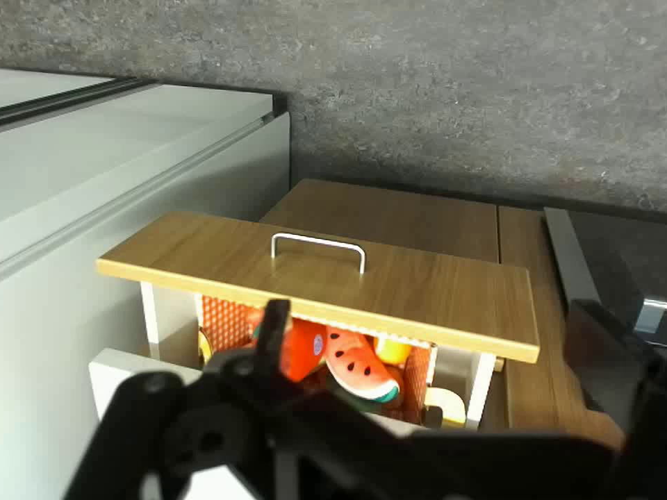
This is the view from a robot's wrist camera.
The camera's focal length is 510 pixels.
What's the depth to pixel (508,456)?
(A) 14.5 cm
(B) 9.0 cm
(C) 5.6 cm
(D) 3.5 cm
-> B
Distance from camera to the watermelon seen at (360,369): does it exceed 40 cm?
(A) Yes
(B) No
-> A
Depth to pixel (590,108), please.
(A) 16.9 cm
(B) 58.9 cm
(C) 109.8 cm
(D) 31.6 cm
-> C
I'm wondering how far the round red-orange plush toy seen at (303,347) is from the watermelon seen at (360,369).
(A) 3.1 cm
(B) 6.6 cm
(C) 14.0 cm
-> B
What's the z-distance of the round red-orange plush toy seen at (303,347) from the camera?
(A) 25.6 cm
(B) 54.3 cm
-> B
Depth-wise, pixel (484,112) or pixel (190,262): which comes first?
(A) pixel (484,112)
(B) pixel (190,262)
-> B
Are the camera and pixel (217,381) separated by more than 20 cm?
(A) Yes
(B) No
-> B
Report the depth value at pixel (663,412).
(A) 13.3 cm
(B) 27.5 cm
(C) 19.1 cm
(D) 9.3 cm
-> D
